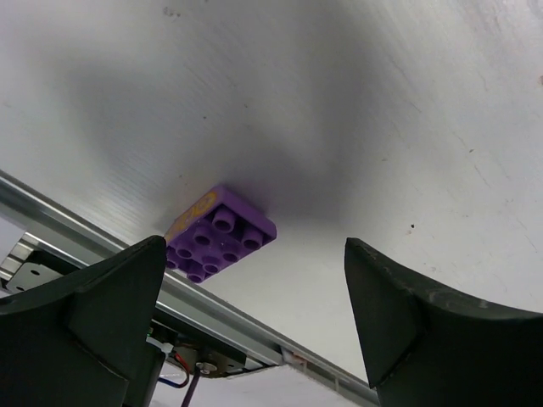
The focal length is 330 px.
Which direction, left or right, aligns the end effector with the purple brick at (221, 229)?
Left, judging by the image.
